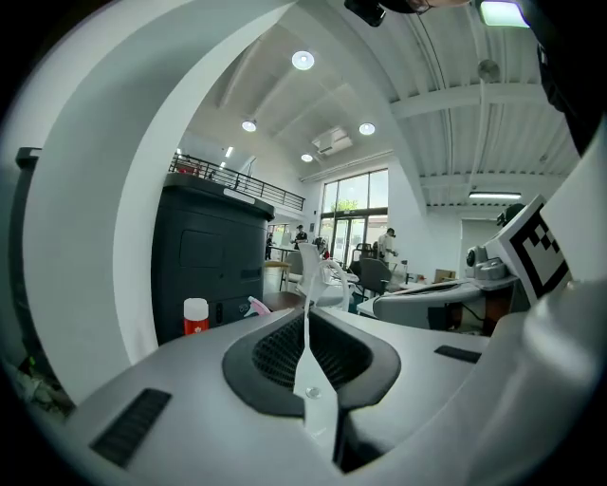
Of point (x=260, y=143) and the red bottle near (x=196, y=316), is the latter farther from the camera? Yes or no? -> No.
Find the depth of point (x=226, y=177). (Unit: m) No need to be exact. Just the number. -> 4.87
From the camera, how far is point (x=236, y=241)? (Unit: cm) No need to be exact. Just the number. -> 56
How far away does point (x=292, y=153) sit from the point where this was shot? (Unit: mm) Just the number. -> 6055
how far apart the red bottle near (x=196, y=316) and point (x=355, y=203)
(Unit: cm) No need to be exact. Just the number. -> 614
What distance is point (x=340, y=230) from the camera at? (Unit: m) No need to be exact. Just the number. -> 6.05
